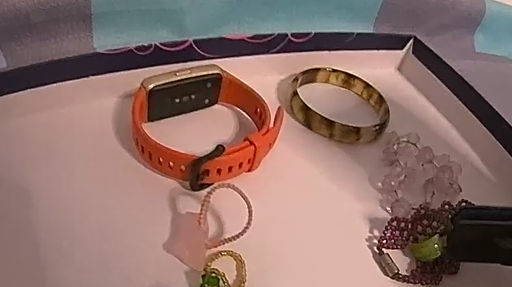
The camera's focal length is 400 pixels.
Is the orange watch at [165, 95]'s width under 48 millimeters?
No
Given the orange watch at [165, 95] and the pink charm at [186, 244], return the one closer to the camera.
pink charm
